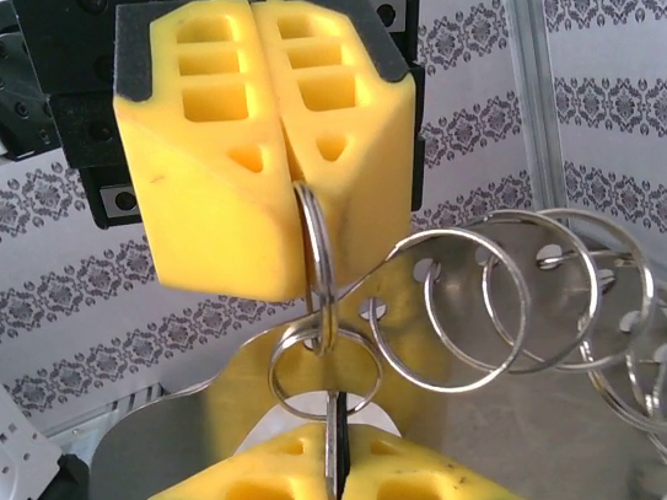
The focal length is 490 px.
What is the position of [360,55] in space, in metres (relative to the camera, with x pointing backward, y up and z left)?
(-0.090, 0.035, -0.005)

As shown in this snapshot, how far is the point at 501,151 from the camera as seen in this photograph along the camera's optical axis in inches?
31.35

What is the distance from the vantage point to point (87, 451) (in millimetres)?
678

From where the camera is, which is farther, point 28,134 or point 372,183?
point 28,134

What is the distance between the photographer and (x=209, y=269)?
7.8cm

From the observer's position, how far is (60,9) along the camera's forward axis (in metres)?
0.111

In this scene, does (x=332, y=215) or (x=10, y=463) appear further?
(x=10, y=463)

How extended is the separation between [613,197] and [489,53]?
28.2cm

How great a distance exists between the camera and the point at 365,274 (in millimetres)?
79

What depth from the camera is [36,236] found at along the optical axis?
2.187 feet

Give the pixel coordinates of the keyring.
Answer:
(495, 302)

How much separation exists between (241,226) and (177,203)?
0.013m

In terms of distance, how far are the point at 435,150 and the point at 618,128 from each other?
25.3 cm

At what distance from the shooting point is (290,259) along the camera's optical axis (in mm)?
67

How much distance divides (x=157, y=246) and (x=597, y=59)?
71.9cm

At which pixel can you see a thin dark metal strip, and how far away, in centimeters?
[333,441], 7.8 centimeters

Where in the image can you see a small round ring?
(324, 367)

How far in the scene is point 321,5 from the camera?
10.2 cm

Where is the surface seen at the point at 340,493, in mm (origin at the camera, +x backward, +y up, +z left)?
(-67, -35, -1)

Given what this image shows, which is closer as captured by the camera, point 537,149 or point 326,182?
point 326,182
